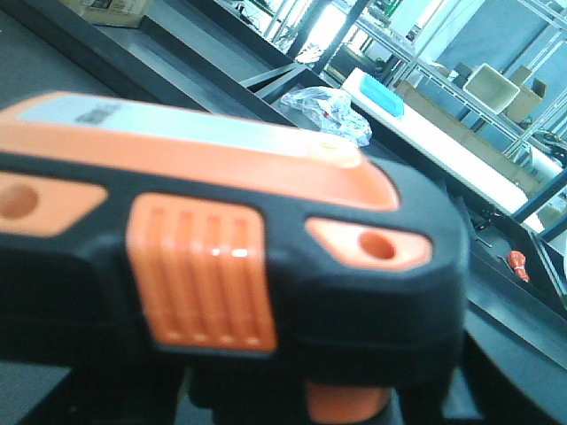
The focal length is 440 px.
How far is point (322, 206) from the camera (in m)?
0.067
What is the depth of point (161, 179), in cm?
6.6
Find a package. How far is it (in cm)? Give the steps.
Pixel: (325, 105)
Opposite edges: (288, 93), (369, 125)
Span in pixels = sqrt((369 - 288)^2 + (125 - 93)^2) = 87 px
Physical span ≈ 31.0 cm
Distance from the camera = focal length * physical span / span in pixels = 440 * 31.0 / 87 = 156.8 cm
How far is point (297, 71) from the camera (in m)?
1.690
